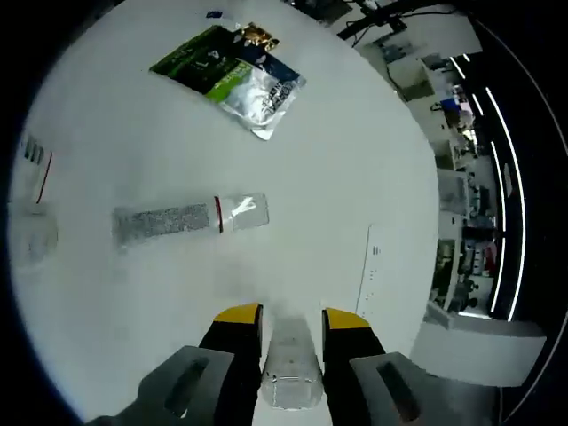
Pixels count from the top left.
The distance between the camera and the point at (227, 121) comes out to 15 centimeters.
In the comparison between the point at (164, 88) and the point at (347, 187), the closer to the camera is the point at (164, 88).
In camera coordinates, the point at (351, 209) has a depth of 26 centimeters.
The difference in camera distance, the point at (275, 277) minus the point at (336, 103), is -6 centimeters.
